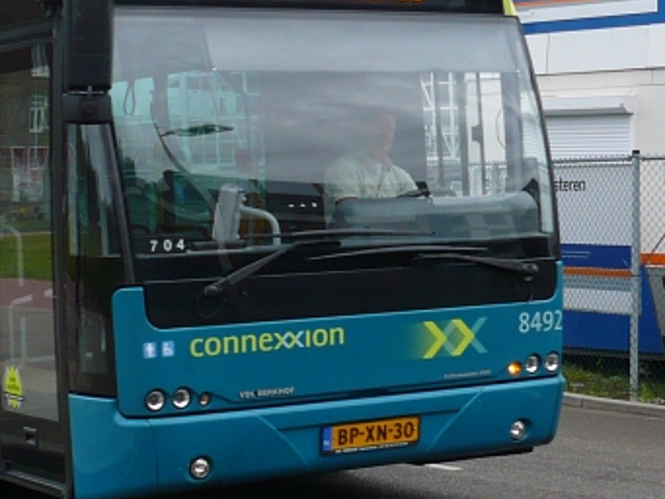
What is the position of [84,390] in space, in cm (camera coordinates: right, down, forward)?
(-111, 64, 774)

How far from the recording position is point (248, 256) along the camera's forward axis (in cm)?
776

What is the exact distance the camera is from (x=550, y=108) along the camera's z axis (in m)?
17.7

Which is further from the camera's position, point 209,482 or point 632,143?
point 632,143

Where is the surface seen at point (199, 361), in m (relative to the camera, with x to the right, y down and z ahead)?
(-0.59, 0.50, 7.68)

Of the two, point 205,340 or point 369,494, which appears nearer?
point 205,340

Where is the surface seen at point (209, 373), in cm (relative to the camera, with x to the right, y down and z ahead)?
(-55, 55, 771)

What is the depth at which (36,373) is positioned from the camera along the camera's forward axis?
816 cm

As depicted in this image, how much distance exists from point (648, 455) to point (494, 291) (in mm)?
3620

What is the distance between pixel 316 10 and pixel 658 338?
839cm

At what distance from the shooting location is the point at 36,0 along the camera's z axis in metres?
8.12

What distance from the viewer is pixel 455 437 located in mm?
8399

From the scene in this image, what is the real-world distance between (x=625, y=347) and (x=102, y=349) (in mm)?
9325

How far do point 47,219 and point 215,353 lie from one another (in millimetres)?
1030

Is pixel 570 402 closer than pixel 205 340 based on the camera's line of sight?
No

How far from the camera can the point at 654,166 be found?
16741 mm

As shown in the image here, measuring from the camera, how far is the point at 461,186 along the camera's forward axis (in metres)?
8.38

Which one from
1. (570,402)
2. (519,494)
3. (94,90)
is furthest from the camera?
(570,402)

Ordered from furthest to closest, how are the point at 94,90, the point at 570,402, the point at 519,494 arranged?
the point at 570,402 > the point at 519,494 > the point at 94,90

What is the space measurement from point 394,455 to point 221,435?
3.08 ft

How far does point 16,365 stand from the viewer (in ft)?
27.5

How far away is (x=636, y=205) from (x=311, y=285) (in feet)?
25.6

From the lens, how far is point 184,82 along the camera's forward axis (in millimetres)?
7749
